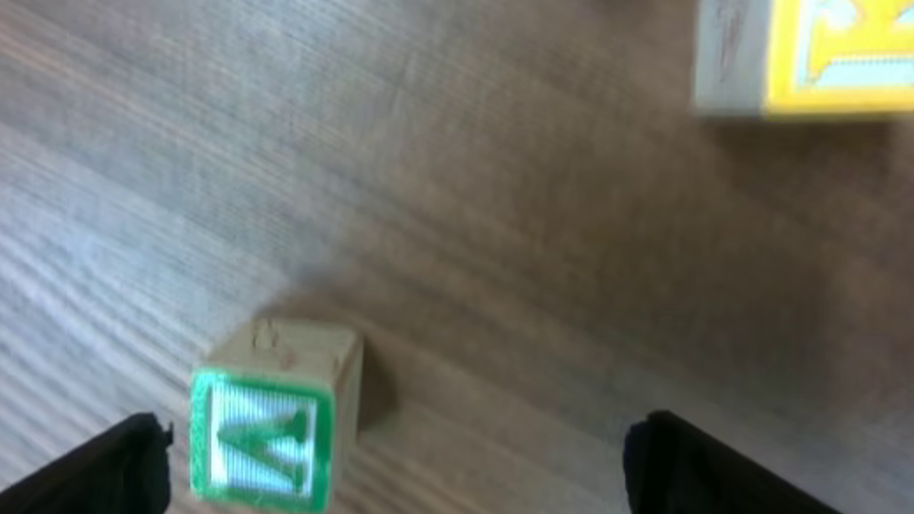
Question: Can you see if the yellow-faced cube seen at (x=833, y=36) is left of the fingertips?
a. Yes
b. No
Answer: b. No

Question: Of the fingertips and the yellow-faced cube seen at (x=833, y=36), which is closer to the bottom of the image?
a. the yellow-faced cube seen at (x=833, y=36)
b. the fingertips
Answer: b. the fingertips

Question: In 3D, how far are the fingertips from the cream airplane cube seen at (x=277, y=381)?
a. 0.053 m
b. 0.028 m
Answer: b. 0.028 m

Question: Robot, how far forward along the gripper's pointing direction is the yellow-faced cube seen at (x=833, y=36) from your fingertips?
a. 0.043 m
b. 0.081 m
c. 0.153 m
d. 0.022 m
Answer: d. 0.022 m

